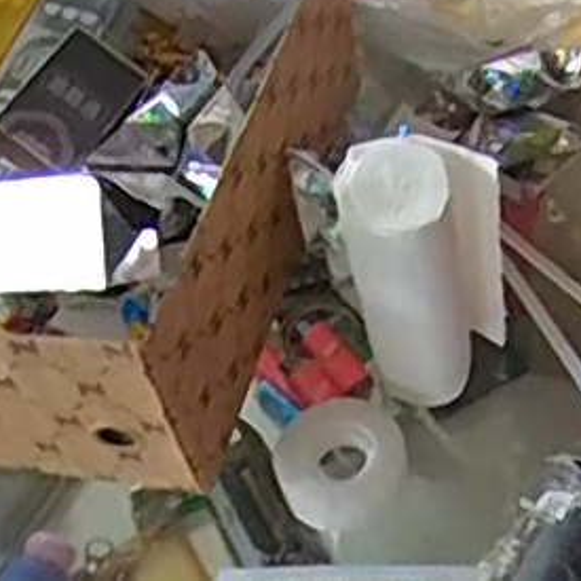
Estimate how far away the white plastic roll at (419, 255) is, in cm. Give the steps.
Endpoints: (412, 134), (428, 408)
True span: about 12.2 cm
Span in pixels = sqrt((428 - 412)^2 + (408 - 134)^2) = 274 px
Focal length: about 1180 px
Distance = focal length * true span / span in pixels = 1180 * 12.2 / 274 = 52.5 cm
